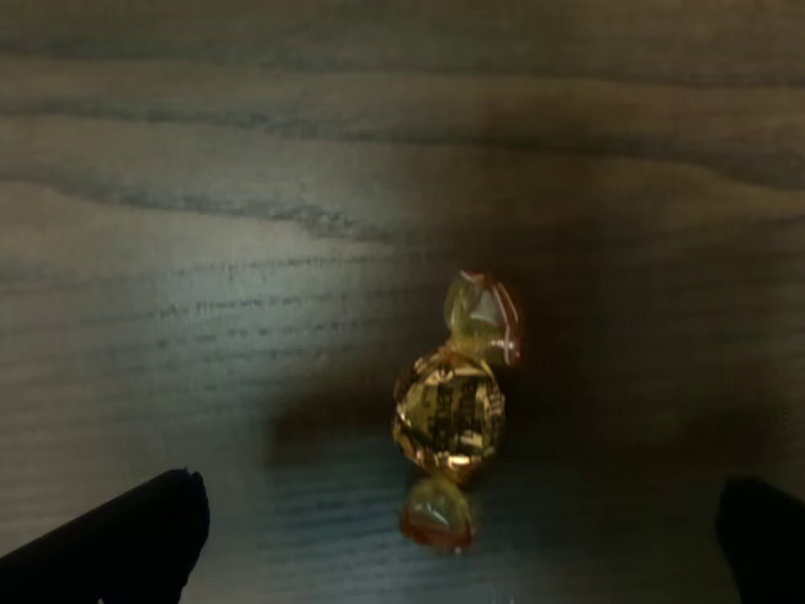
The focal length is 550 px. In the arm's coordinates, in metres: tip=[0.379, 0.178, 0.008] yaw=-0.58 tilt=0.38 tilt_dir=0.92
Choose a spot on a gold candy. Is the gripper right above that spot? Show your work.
Gold candy: pixel (453, 411)
Spot straight below the gripper: (469, 464)
Error right in the image: about -0.003 m
Error up in the image: about 0.010 m
Image right, in the arm's axes = (cos(yaw), sin(yaw)) = (cos(-0.58), sin(-0.58)) = (0.836, -0.548)
Image up, in the arm's axes = (-sin(yaw), cos(yaw)) = (0.548, 0.836)
Move = error right * image right + error up * image up = -0.003 * (0.836, -0.548) + 0.010 * (0.548, 0.836) = (0.003, 0.010) m
New position = tip + move = (0.379, 0.178) + (0.003, 0.010) = (0.382, 0.188) m
Distance to move = sqrt(0.003^2 + 0.010^2) = 0.010 m
Lined up (within 0.02 m)? 0.010 < 0.02, so yes
